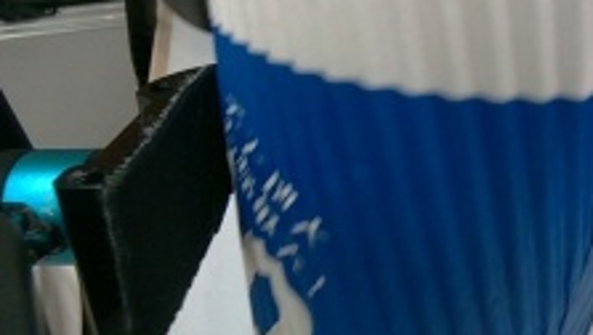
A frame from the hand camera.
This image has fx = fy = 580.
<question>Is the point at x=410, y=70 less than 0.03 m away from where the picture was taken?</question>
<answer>Nope</answer>
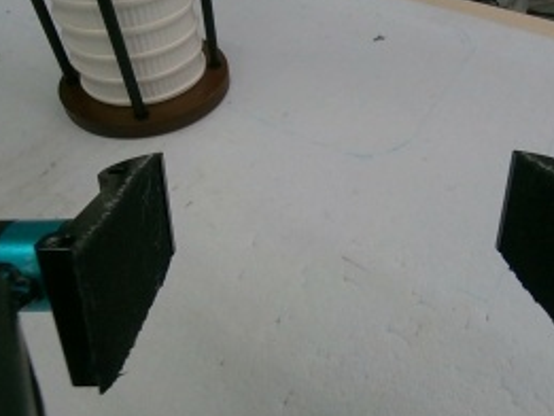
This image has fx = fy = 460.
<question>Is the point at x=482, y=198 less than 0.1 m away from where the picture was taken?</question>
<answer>Nope</answer>
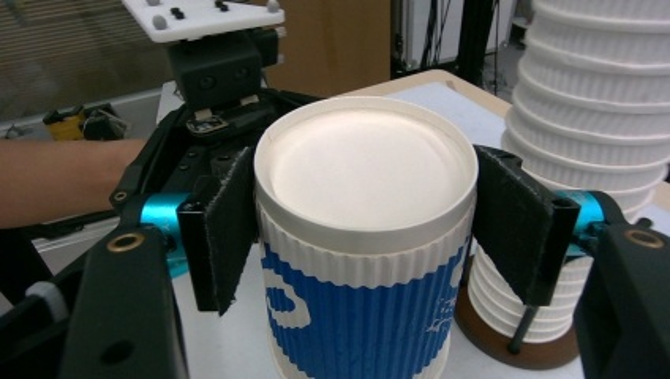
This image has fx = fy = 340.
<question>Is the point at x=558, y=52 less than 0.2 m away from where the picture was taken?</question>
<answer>Yep</answer>
